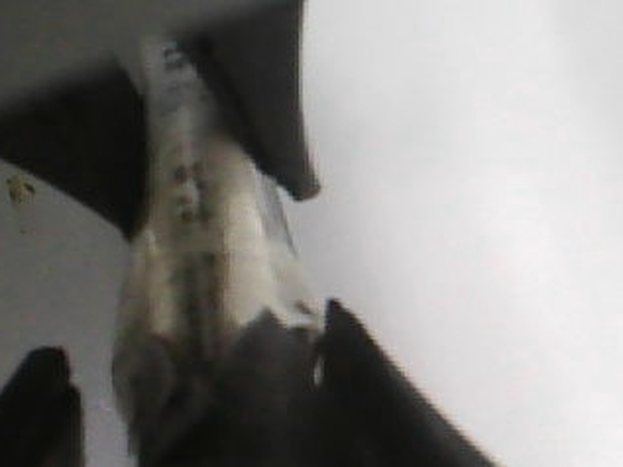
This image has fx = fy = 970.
pixel (557, 305) vs pixel (268, 193) farther: pixel (557, 305)
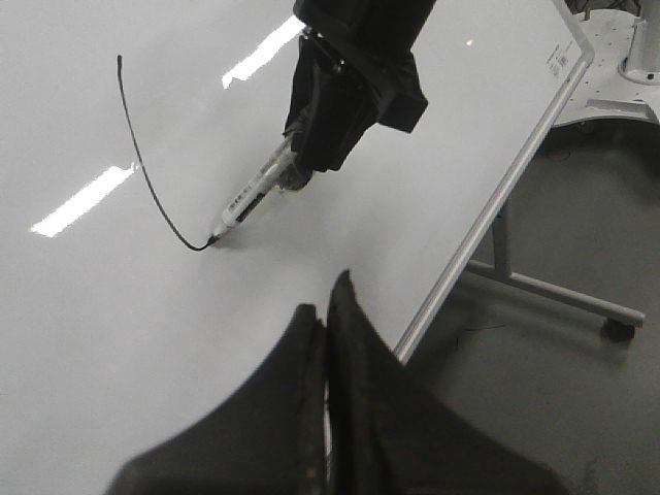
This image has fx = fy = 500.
pixel (371, 461) vs pixel (449, 92) farther: pixel (449, 92)
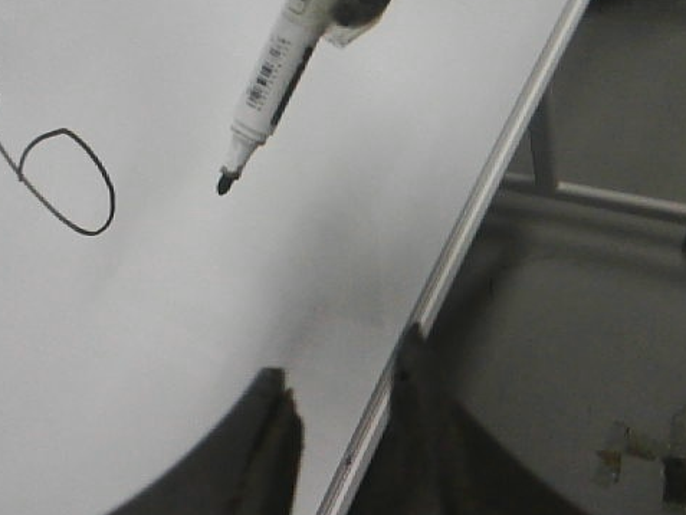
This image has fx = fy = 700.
pixel (189, 456) vs pixel (622, 292) farther: pixel (622, 292)
